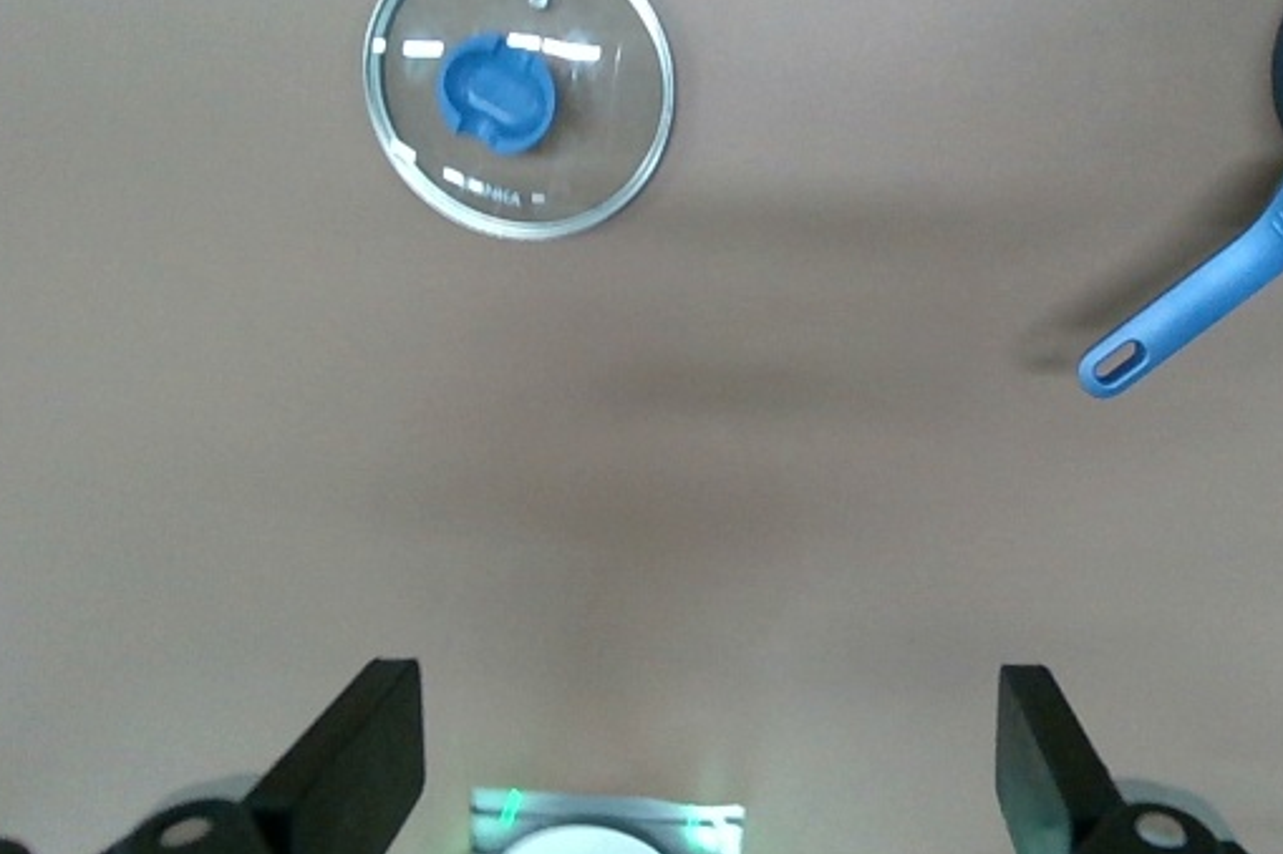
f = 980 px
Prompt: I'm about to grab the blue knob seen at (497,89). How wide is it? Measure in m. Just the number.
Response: 0.057

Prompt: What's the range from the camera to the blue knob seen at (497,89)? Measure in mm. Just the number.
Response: 491

